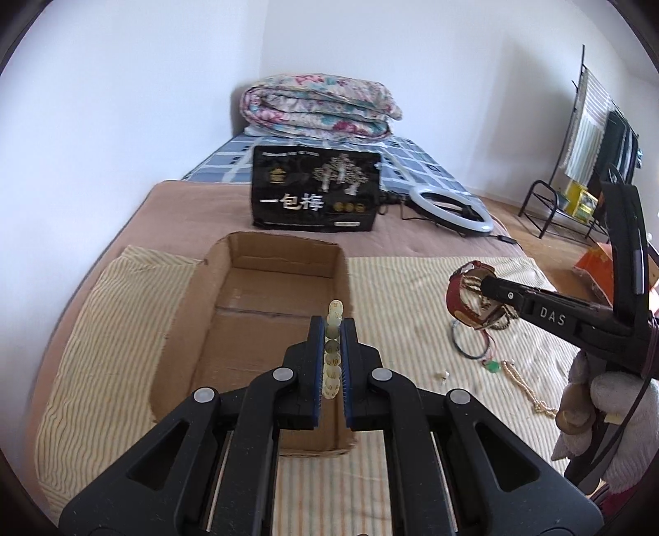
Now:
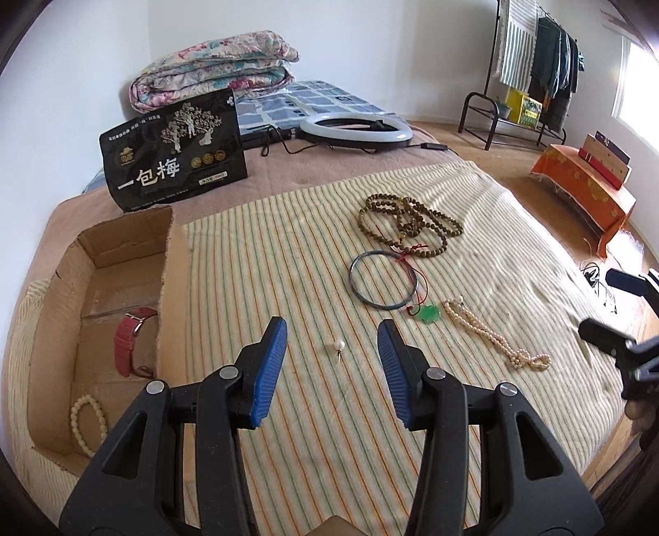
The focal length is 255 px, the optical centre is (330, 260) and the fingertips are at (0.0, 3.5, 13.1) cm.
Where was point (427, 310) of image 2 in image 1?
[493, 364]
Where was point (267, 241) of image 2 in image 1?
[397, 292]
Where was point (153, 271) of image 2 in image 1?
[298, 288]
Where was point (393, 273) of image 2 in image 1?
[476, 336]
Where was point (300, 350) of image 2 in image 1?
[421, 373]
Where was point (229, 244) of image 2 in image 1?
[368, 287]
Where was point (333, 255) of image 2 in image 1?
[441, 314]
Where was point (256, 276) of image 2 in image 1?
[391, 318]
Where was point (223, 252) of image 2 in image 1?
[364, 292]
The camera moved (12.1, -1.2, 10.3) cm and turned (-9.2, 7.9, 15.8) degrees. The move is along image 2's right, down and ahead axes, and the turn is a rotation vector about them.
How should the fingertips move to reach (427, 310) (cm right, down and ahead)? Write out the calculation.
Match in image 1: (493, 364)
Lens distortion: too large to triangulate
Depth ~ 22.4 cm
Right of the camera ~ 9.2 cm
Down from the camera ~ 4.8 cm
Offset = (right, down, depth) - fingertips = (9.2, 4.8, 22.4) - (0.0, 3.5, 13.1) = (9.2, 1.3, 9.3) cm
Between the fingers? no
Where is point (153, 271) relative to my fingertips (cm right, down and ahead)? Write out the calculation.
Match in image 1: (298, 288)
Lens distortion: too large to triangulate
Depth ~ 23.7 cm
Right of the camera ~ -20.0 cm
Down from the camera ~ 1.2 cm
Offset = (right, down, depth) - fingertips = (-20.0, 1.2, 23.7) - (0.0, 3.5, 13.1) = (-20.0, -2.3, 10.6) cm
Between the fingers? no
